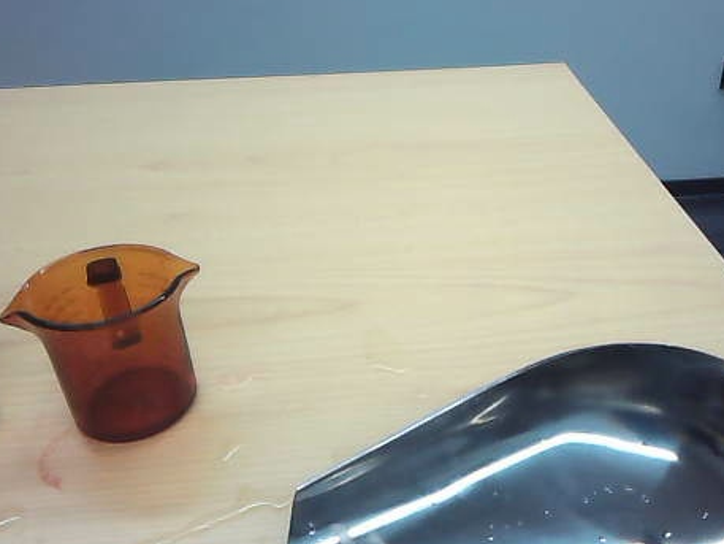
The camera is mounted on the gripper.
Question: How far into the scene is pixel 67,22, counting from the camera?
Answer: 164.1 cm

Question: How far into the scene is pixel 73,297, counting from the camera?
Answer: 30.9 cm

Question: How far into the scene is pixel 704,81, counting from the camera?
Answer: 180.5 cm

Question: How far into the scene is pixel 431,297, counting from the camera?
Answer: 37.6 cm

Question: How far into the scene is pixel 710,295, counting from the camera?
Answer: 36.2 cm

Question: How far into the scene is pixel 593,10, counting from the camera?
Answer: 169.0 cm

